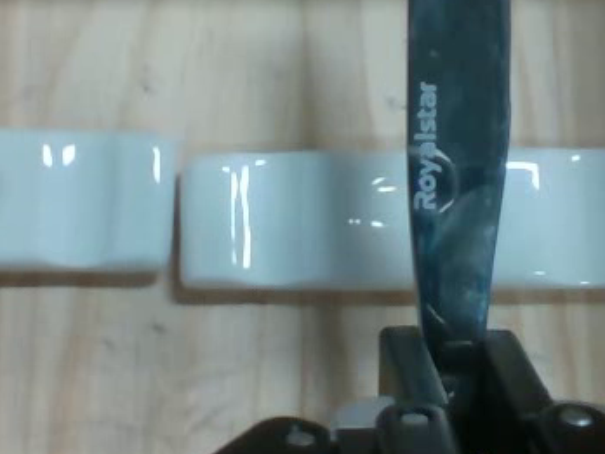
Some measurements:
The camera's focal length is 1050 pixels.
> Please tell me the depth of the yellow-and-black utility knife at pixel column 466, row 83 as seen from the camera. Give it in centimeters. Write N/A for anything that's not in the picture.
N/A
> Where in the image do you see the knife, and how far from the camera (in centimeters)? Write N/A for anything that's not in the picture.
column 454, row 75, 17.5 cm
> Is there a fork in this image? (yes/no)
no
> I want to know how far the point at column 440, row 320 is from the camera. Give it in centimeters.
~17.8 cm
> Where along the depth axis is the point at column 411, row 451, counting from the camera? Give it in centimeters.
~12.8 cm
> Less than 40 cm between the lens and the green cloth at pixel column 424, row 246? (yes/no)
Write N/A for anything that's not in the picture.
N/A
